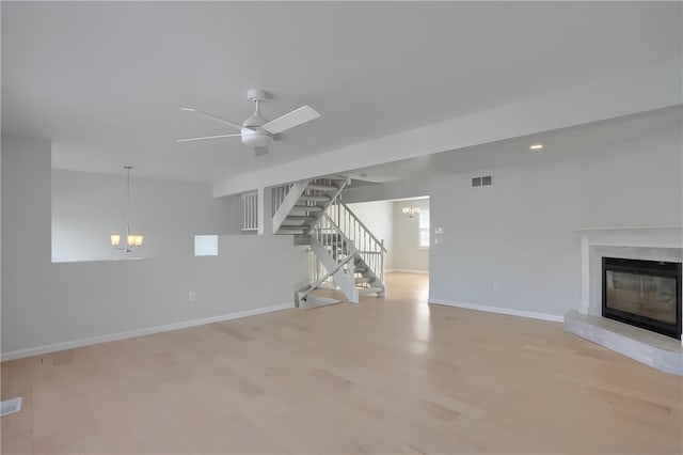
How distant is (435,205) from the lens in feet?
21.6

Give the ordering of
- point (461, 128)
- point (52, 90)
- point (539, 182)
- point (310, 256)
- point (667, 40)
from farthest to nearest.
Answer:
point (310, 256)
point (539, 182)
point (461, 128)
point (52, 90)
point (667, 40)

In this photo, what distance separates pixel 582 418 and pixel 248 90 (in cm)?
352

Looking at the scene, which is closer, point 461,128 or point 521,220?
point 461,128

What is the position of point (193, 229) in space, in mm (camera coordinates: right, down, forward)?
(-3287, 36, 7715)

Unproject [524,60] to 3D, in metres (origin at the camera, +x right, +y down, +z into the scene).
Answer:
(1.26, -1.15, 2.39)

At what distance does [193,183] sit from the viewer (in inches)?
302

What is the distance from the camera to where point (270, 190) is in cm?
643

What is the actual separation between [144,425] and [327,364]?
1649 mm

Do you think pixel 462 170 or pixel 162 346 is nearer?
pixel 162 346

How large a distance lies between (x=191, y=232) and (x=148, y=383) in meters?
5.01

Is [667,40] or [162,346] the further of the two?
[162,346]

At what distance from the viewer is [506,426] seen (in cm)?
237

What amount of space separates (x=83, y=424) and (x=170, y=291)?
2671 mm

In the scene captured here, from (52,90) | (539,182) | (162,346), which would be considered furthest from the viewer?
(539,182)

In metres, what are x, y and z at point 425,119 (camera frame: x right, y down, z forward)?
(0.86, -1.12, 3.57)

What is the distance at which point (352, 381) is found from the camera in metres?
3.11

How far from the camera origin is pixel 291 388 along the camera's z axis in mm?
2980

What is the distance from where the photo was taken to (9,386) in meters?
3.12

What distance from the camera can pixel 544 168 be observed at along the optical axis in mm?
5316

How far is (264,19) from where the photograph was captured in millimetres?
1921

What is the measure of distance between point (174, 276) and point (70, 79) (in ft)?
10.1

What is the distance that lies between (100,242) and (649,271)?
848 centimetres
